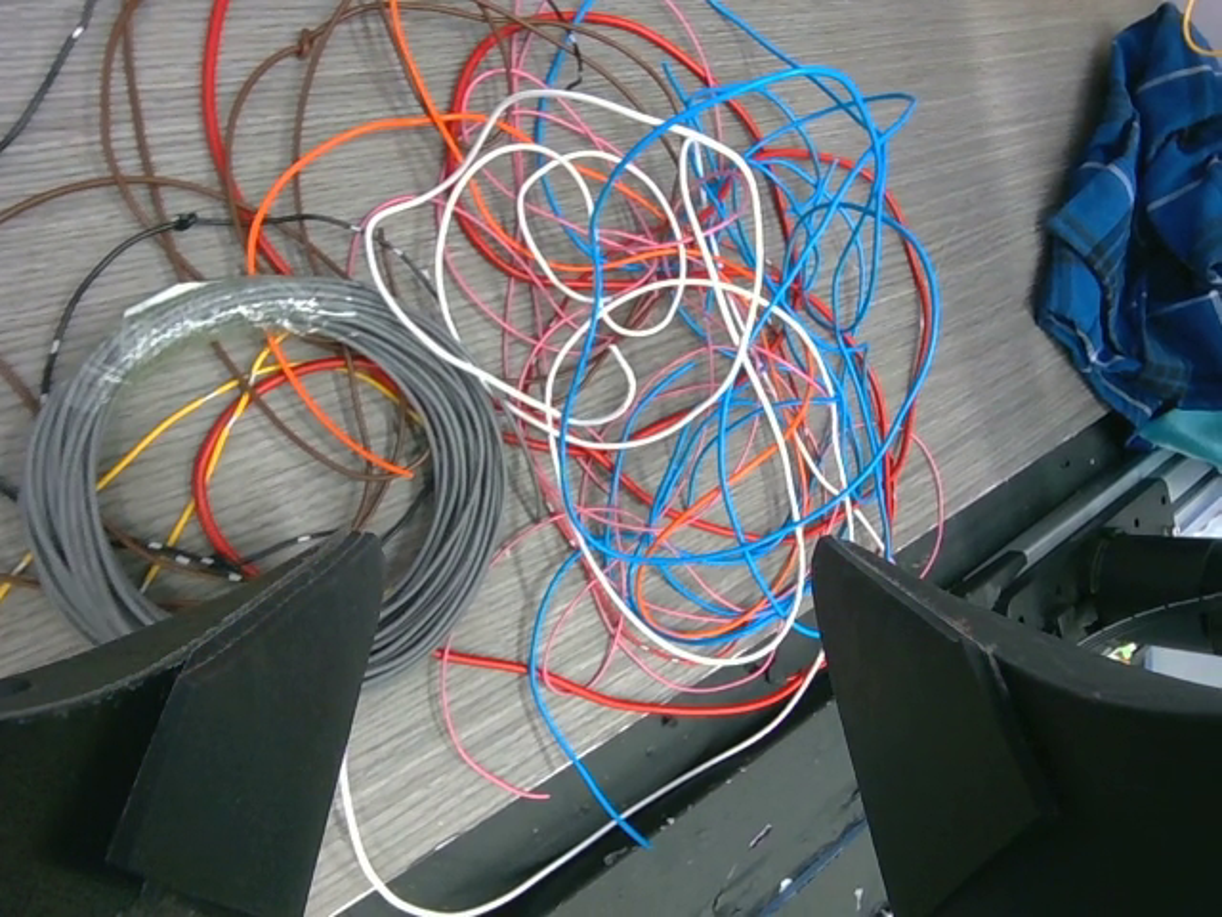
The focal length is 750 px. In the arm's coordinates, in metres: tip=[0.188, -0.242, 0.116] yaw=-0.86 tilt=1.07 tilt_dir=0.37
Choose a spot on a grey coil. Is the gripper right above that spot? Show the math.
Grey coil: at (83, 577)
Going straight down, the gripper lands at: (444, 546)
Gap right in the picture ~ -0.089 m
Gap up in the picture ~ -0.007 m
Picture right, in the arm's axes = (cos(yaw), sin(yaw)) = (cos(-0.86), sin(-0.86)) = (0.652, -0.758)
Picture up, in the arm's axes = (-sin(yaw), cos(yaw)) = (0.758, 0.652)
Move = gap right * picture right + gap up * picture up = -0.089 * (0.652, -0.758) + (-0.007) * (0.758, 0.652) = (-0.063, 0.063) m
New position = tip + move = (0.188, -0.242) + (-0.063, 0.063) = (0.125, -0.179) m
Distance to move = sqrt((-0.063)**2 + 0.063**2) = 0.089 m
Lined up (within 0.02 m)? 0.089 >= 0.02, so no
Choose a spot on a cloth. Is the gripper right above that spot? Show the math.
Cloth: at (1131, 300)
Going straight down, the gripper lands at: (444, 546)
Gap right in the picture ~ 0.420 m
Gap up in the picture ~ 0.143 m
Picture right, in the arm's axes = (cos(yaw), sin(yaw)) = (cos(-0.86), sin(-0.86)) = (0.652, -0.758)
Picture up, in the arm's axes = (-sin(yaw), cos(yaw)) = (0.758, 0.652)
Move = gap right * picture right + gap up * picture up = 0.420 * (0.652, -0.758) + 0.143 * (0.758, 0.652) = (0.382, -0.225) m
New position = tip + move = (0.188, -0.242) + (0.382, -0.225) = (0.570, -0.467) m
Distance to move = sqrt(0.382**2 + (-0.225)**2) = 0.443 m
Lined up (within 0.02 m)? 0.443 >= 0.02, so no
